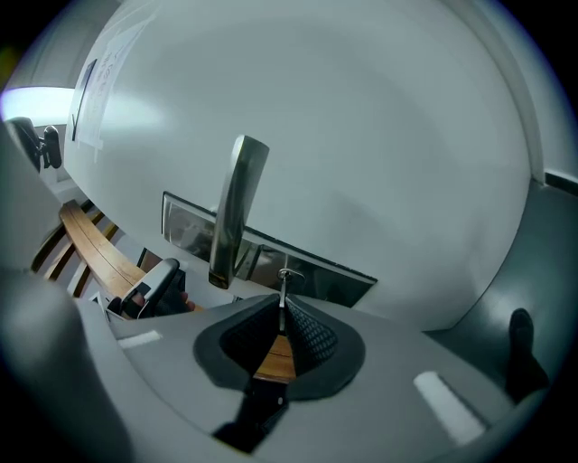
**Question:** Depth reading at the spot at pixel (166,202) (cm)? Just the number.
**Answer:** 14.6

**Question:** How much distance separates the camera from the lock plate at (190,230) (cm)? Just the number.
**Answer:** 15.9

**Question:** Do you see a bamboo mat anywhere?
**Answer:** No

